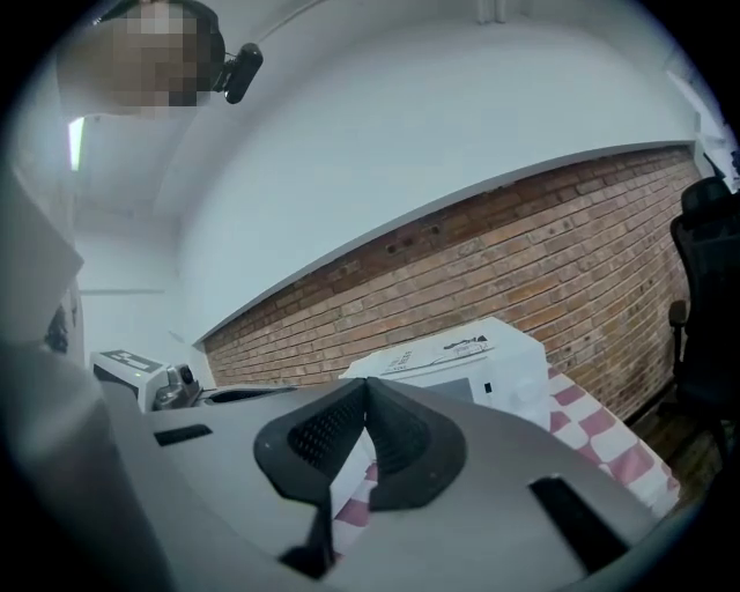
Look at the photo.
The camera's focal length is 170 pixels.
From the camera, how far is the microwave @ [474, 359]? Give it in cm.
28.9

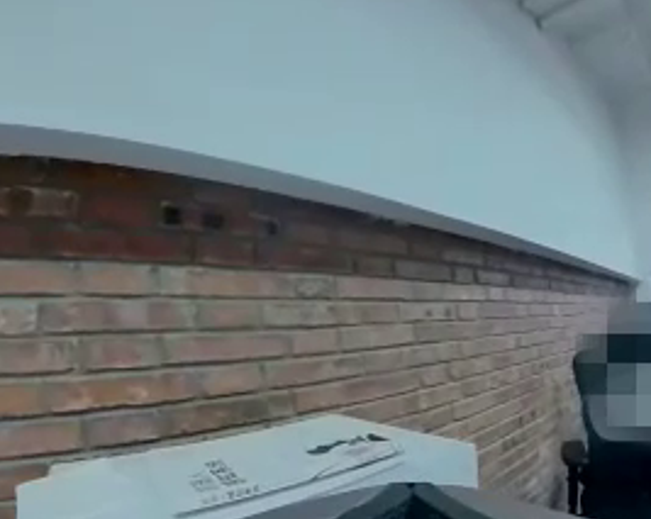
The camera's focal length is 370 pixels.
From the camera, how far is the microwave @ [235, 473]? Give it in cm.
33.7

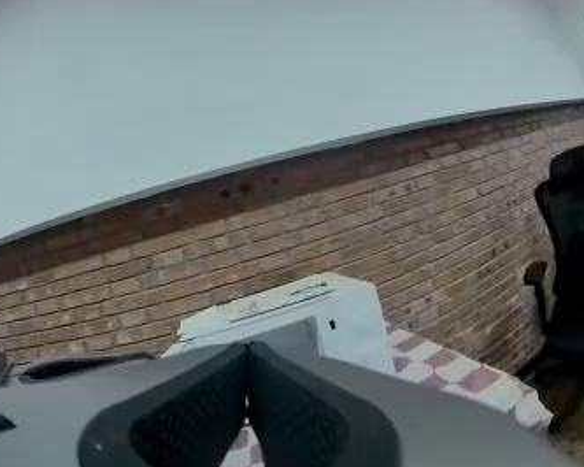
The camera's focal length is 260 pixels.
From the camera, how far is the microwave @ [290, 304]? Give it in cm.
59.9

